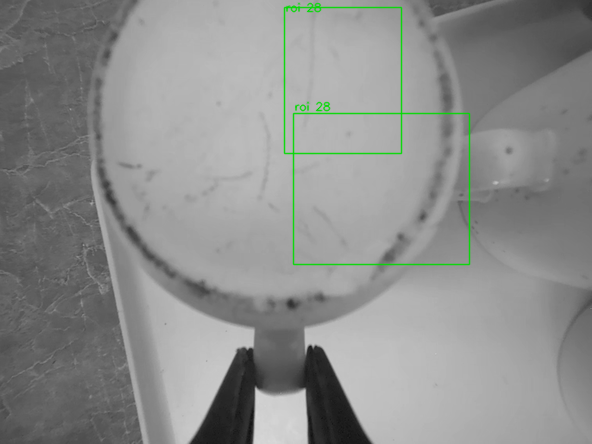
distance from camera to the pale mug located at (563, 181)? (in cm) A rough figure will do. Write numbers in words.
eight centimetres
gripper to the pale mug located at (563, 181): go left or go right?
right
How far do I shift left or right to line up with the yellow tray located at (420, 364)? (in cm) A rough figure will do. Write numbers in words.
seven centimetres to the right
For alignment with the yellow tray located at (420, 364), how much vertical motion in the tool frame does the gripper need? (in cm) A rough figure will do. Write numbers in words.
four centimetres down
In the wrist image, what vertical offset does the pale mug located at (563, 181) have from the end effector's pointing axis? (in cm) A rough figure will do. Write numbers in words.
six centimetres up
